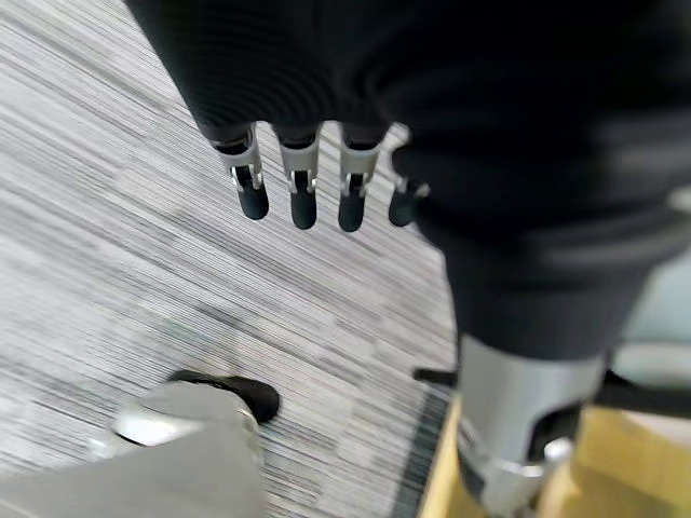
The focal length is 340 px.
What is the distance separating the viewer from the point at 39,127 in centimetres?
50.8

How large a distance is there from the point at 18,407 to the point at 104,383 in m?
0.100

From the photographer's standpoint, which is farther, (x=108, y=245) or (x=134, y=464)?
(x=108, y=245)

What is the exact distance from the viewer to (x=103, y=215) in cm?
52.2

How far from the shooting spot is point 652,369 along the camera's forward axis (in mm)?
570

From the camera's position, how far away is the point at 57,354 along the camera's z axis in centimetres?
47.3

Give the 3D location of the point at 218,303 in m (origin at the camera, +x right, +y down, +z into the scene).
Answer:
(-0.227, 0.038, 0.562)

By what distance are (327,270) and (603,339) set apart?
59.6 centimetres

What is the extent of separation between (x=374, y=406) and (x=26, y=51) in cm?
81.9

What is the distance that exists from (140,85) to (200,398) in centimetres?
56.2

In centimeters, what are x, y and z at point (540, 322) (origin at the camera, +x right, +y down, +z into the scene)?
(2.8, 0.6, 5.3)

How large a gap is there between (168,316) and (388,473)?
46.5cm

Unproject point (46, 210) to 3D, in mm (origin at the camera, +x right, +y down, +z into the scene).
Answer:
(-454, -103, 496)

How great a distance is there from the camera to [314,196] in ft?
0.570

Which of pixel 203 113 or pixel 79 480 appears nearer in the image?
pixel 203 113

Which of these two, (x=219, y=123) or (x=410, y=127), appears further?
(x=219, y=123)

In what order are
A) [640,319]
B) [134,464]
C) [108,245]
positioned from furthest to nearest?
[640,319] > [108,245] > [134,464]

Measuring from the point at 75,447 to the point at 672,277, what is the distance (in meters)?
0.919

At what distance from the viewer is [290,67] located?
0.065m

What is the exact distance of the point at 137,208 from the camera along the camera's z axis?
1.774 feet

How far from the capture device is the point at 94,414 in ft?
1.565

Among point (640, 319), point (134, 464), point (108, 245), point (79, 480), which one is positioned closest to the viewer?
point (79, 480)

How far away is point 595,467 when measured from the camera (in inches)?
16.23
